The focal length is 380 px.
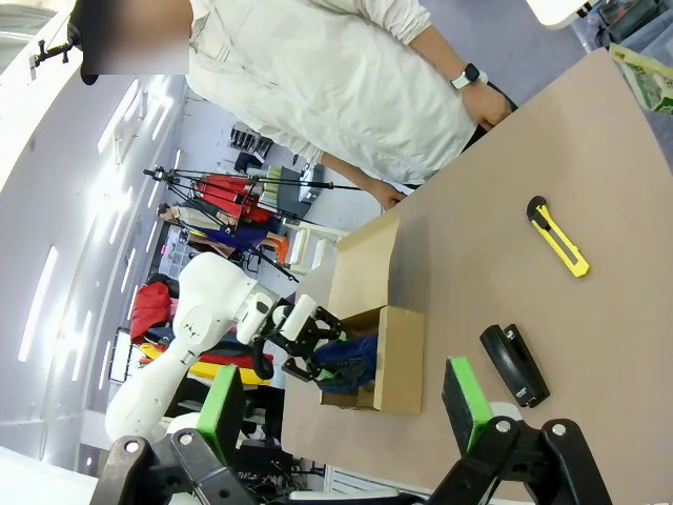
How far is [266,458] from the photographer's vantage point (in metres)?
2.710

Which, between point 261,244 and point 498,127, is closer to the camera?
point 498,127

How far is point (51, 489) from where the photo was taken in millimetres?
1035

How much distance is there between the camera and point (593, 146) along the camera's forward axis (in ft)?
1.350

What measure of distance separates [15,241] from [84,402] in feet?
13.757

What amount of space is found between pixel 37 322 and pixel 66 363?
144.8cm

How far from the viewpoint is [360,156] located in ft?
2.717

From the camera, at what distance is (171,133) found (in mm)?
5431

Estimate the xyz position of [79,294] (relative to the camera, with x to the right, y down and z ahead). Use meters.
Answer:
(-3.321, 0.428, 4.109)

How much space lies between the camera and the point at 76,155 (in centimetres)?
294.2

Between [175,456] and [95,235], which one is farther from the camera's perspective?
[95,235]

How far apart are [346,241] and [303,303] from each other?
0.301 meters

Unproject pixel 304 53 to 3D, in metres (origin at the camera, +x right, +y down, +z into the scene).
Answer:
(-0.060, -0.378, 0.622)

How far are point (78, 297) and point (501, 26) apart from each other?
5.139 m

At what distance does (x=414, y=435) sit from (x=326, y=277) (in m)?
0.611

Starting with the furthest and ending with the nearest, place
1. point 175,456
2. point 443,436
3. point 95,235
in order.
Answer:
point 95,235 > point 443,436 > point 175,456

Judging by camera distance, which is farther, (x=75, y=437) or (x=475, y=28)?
(x=75, y=437)

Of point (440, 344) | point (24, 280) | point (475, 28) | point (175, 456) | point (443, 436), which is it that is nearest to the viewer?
point (175, 456)

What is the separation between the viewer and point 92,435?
16.534 ft

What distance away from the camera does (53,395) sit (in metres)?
3.403

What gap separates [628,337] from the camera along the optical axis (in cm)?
32.6

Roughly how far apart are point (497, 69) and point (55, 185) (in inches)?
137.00

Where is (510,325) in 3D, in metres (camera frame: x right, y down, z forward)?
(0.240, 0.090, 0.486)
